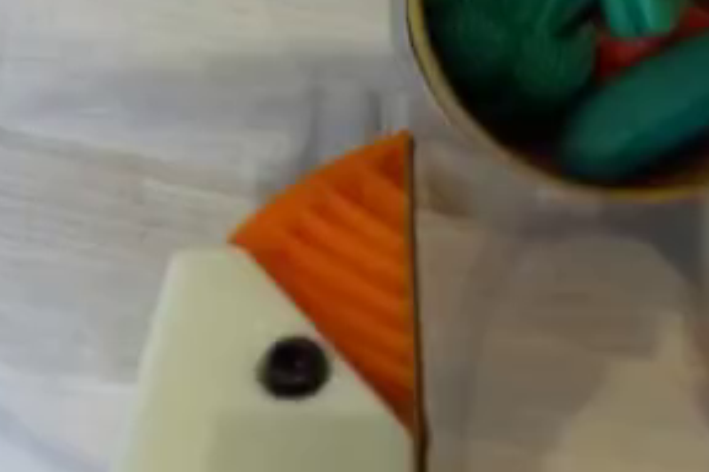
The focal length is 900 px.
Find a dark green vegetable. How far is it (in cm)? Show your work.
Pixel: (685, 89)
Edge pixels: (656, 57), (705, 134)
Span in the image = sqrt((705 - 656)^2 + (134 - 57)^2) = 91 px
Physical span ≈ 3.2 cm
Distance from the camera = focal length * physical span / span in the image = 900 * 3.2 / 91 = 31.6 cm
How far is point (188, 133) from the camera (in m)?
0.36
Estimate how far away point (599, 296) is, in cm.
38.0
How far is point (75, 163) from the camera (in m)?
0.36
